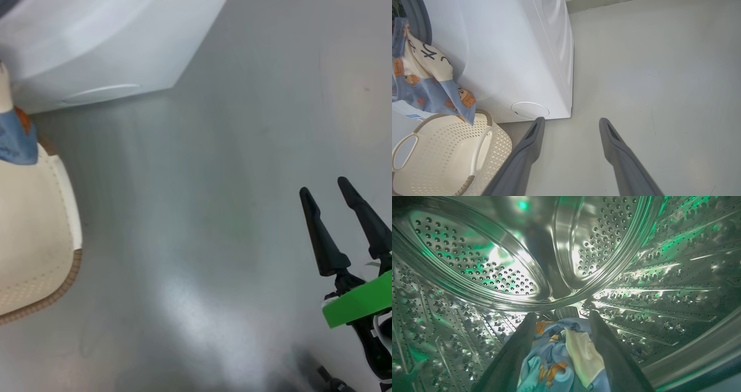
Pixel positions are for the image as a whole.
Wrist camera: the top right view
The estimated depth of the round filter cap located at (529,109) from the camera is 38.1 centimeters.
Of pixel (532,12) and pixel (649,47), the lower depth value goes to pixel (532,12).
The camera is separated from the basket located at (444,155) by 45.5 centimeters.
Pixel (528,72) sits 26.1 centimeters from the camera.
